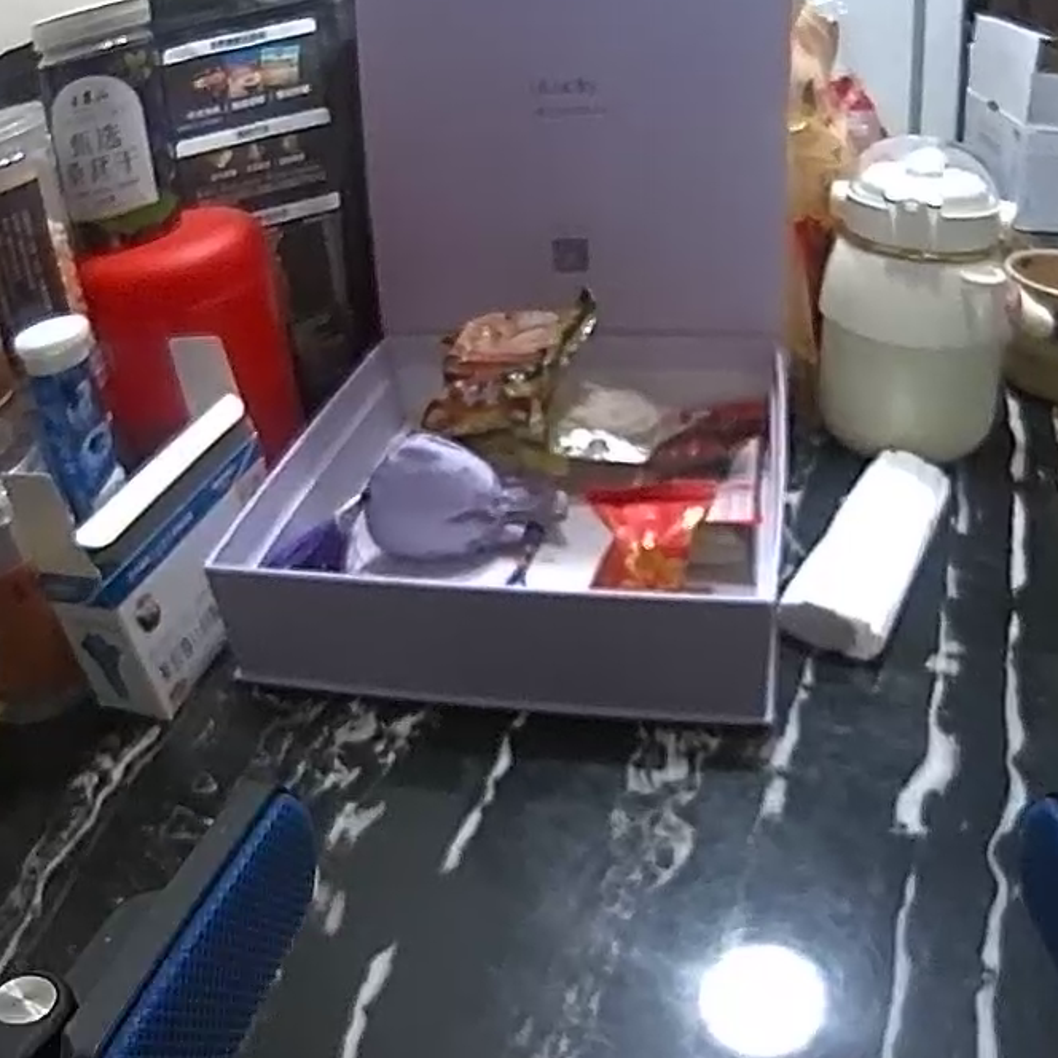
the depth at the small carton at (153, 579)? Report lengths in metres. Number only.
0.35
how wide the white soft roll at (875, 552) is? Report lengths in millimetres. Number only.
44
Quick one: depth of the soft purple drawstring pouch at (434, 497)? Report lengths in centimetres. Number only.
42
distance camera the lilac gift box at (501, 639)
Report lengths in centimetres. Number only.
35
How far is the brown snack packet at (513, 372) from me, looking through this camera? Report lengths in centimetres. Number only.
44
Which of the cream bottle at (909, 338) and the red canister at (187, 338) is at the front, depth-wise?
red canister
